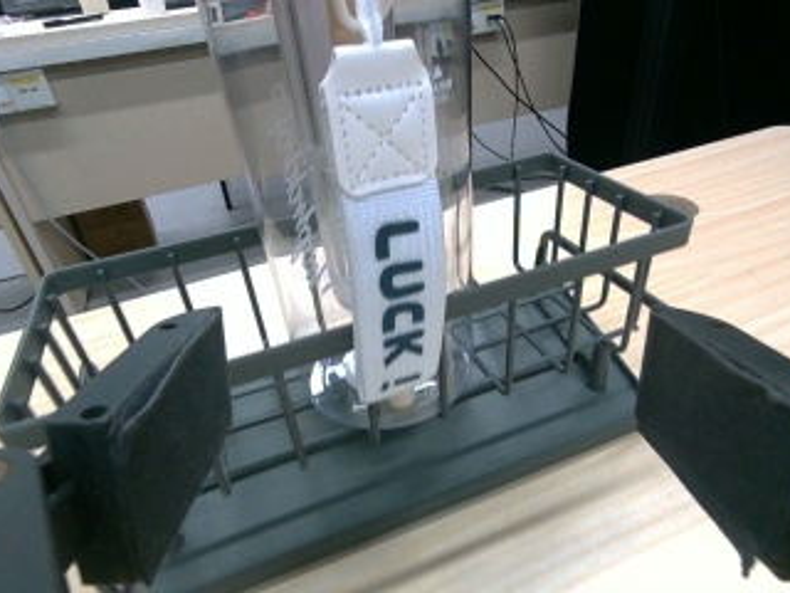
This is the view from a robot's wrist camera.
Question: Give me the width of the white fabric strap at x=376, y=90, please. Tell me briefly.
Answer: About 2.4cm across.

